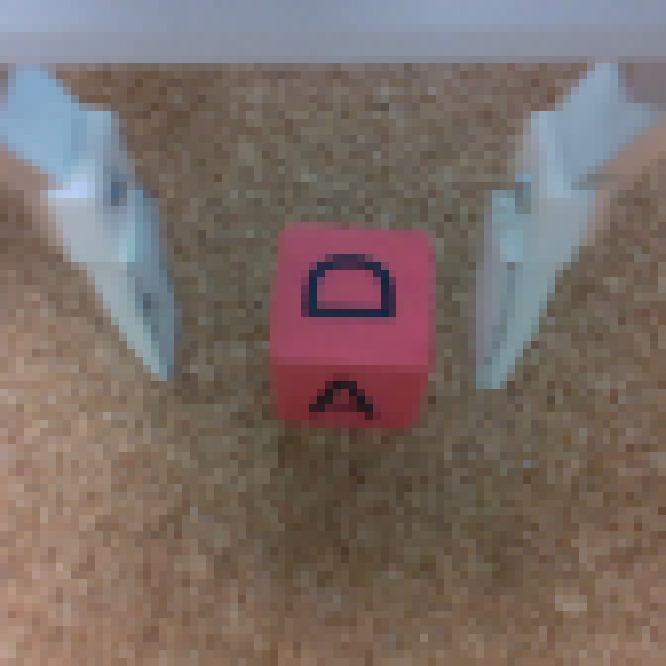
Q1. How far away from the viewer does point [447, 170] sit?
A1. Approximately 0.237 m.

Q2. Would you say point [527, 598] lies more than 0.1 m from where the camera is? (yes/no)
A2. Yes.

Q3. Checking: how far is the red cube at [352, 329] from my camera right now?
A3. Approximately 0.176 m.

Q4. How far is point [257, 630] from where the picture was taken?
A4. Approximately 0.180 m.

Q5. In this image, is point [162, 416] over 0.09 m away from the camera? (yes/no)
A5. Yes.

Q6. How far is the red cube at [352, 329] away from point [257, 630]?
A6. Approximately 0.068 m.

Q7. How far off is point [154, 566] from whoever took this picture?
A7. Approximately 0.186 m.

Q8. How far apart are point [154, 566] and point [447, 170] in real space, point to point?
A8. Approximately 0.132 m.

